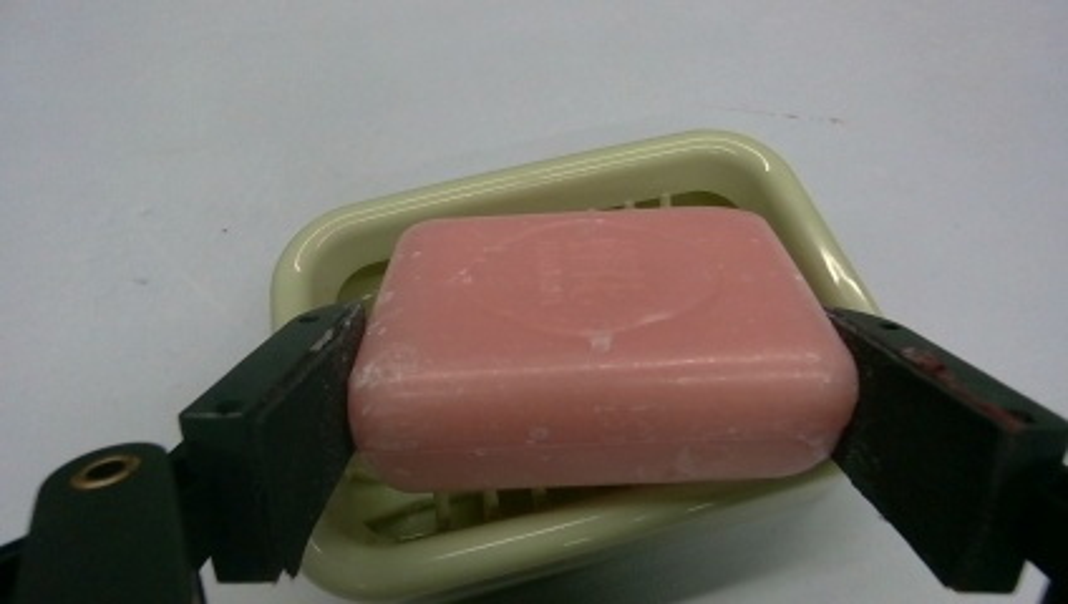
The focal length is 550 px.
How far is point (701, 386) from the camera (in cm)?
7.3
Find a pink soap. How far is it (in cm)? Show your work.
Location: (603, 346)
Edges: (359, 357), (837, 339)
Size in pixels = sqrt((837 - 359)**2 + (357 - 339)**2) = 478 px
Physical size ~ 6.8 cm
Depth = focal length * physical size / size in pixels = 550 * 6.8 / 478 = 7.8 cm
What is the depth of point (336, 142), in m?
0.181
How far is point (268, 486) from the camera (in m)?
0.064
